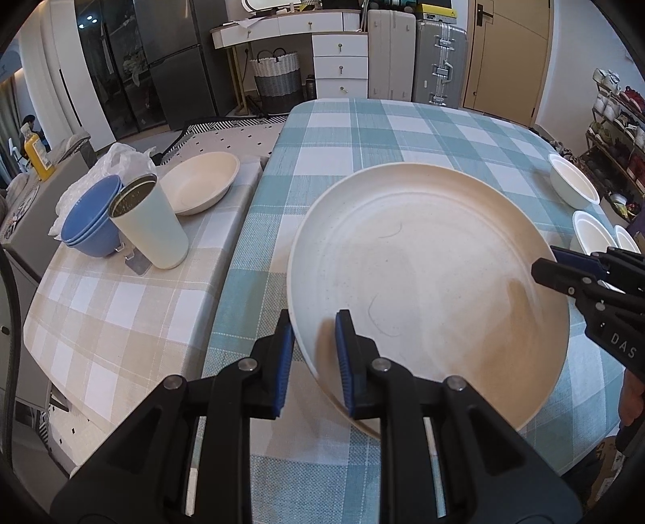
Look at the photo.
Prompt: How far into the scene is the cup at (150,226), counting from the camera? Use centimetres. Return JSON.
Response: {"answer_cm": 29.9}

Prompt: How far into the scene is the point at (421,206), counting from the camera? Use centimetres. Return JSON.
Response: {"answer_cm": 20.2}

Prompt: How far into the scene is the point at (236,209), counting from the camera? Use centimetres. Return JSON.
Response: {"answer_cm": 46.2}

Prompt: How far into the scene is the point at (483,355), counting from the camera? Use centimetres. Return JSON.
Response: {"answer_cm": 13.6}

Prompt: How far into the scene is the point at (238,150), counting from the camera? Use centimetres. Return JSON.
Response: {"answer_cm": 149.6}

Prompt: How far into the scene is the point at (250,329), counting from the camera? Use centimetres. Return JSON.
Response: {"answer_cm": 21.0}

